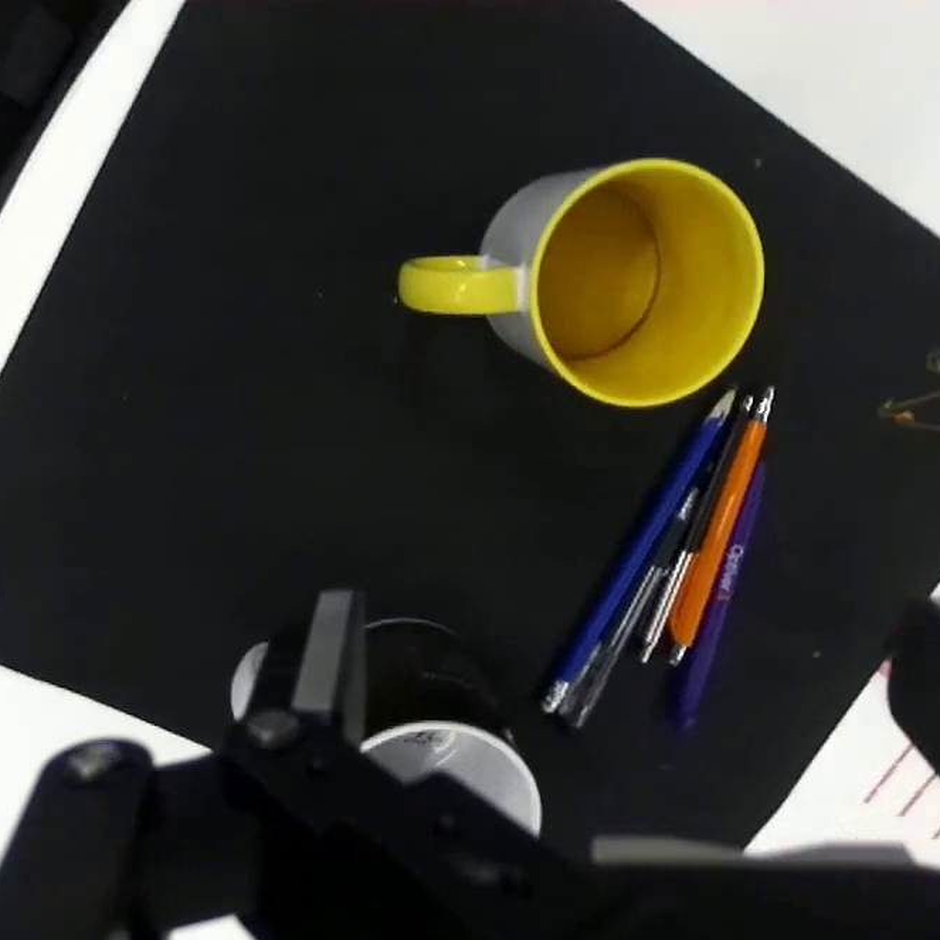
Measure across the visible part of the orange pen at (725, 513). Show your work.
Real span ~ 13.6 cm
Opposite edges: (671, 657), (773, 390)
Span in the image = sqrt((773 - 671)**2 + (657 - 390)**2) = 286 px
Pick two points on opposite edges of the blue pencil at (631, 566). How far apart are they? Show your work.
Real span ~ 17.3 cm
Opposite edges: (548, 712), (732, 390)
Span in the image = sqrt((732 - 548)**2 + (712 - 390)**2) = 371 px
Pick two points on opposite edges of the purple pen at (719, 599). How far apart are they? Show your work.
Real span ~ 13.7 cm
Opposite edges: (679, 729), (762, 466)
Span in the image = sqrt((762 - 679)**2 + (729 - 466)**2) = 276 px
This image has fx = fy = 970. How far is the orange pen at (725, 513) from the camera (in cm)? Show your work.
Distance = focal length * real span / span in the image = 970 * 13.6 / 286 = 46.1 cm
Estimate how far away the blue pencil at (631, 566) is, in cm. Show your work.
Distance = focal length * real span / span in the image = 970 * 17.3 / 371 = 45.2 cm
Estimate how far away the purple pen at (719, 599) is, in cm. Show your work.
Distance = focal length * real span / span in the image = 970 * 13.7 / 276 = 48.1 cm
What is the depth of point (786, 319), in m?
0.439
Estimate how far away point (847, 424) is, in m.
0.458
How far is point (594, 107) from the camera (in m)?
0.401
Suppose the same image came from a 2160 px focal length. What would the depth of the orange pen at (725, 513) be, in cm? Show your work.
Distance = focal length * real span / span in the image = 2160 * 13.6 / 286 = 102.7 cm
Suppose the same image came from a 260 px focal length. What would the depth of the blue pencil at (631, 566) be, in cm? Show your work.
Distance = focal length * real span / span in the image = 260 * 17.3 / 371 = 12.1 cm
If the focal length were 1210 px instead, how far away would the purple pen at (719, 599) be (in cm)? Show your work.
Distance = focal length * real span / span in the image = 1210 * 13.7 / 276 = 60.1 cm
